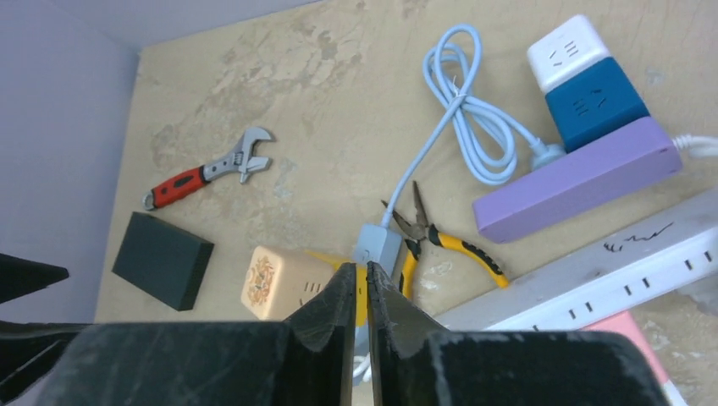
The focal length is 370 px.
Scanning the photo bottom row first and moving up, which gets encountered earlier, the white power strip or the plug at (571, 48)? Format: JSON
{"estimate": "the white power strip"}
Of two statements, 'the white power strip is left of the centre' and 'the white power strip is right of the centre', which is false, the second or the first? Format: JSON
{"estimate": "the first"}
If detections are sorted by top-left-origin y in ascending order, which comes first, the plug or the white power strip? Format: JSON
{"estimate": "the plug"}
